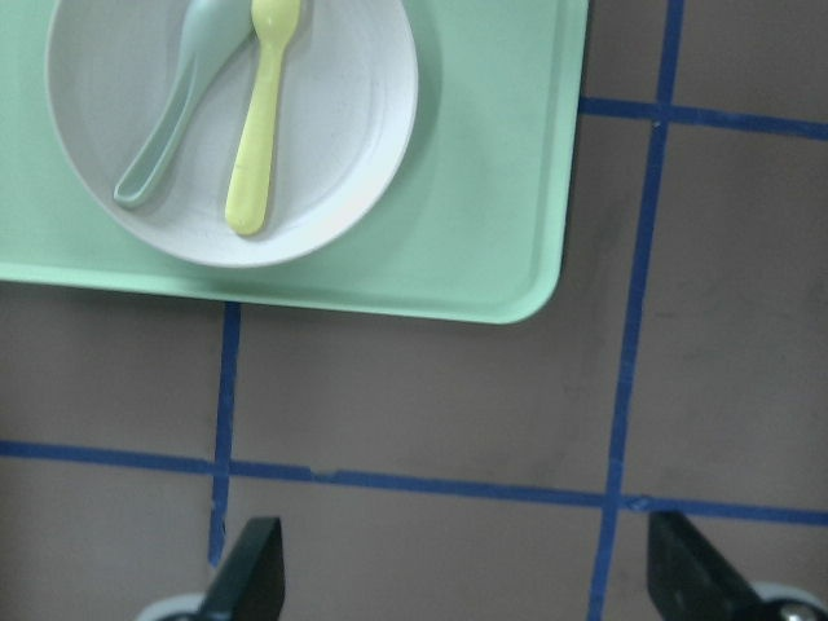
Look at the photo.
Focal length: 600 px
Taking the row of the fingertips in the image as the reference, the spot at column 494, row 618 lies below it.
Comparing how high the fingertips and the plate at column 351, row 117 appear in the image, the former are lower.
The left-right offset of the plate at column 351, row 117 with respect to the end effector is 5.2 cm left.
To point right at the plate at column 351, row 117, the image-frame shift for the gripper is up.
